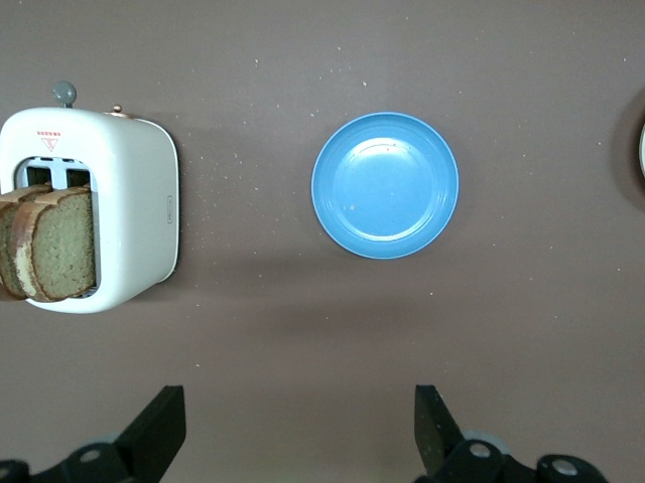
Operator: Does the point at x=393, y=340 sit beyond the 0.4 m mark from the camera? Return JSON.
Robot: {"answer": true}
Operator: Given the point at x=432, y=441 and the point at x=522, y=398, return the one farther from the camera. Return JSON.
Robot: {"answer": "point at x=522, y=398"}
Operator: Estimate the distance between the camera and the point at x=572, y=356. Measure in m. Return JSON.
Robot: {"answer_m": 0.597}
Operator: Quick check: how far is the point at x=393, y=340 from the point at x=432, y=441? Measure in m. Return JSON.
Robot: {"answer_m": 0.488}
Operator: Estimate depth: the point at x=273, y=109. Measure in m. Return JSON.
Robot: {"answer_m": 0.535}
Operator: Range to the point at x=321, y=77? Measure in m. Return JSON.
Robot: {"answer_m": 0.526}
Operator: Distance of the point at x=429, y=164 from camera < 1 m? Return JSON.
Robot: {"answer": true}
Operator: need distance the point at x=522, y=398 to the point at x=572, y=356
Measure in m. Return JSON.
Robot: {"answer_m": 0.101}
